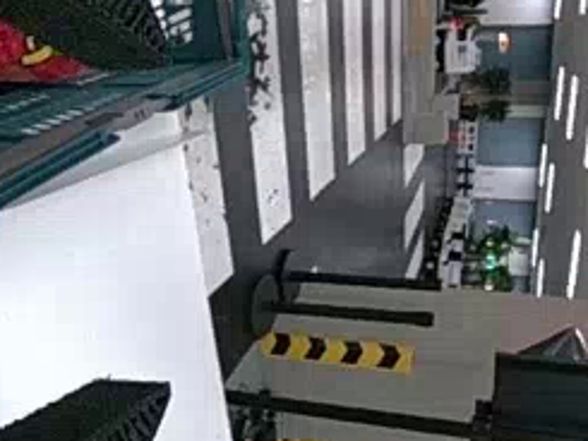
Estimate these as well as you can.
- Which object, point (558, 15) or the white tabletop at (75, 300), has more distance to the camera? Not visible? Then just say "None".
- Point (558, 15).
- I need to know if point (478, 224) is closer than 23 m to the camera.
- Yes.
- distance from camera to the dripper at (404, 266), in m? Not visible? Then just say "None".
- None
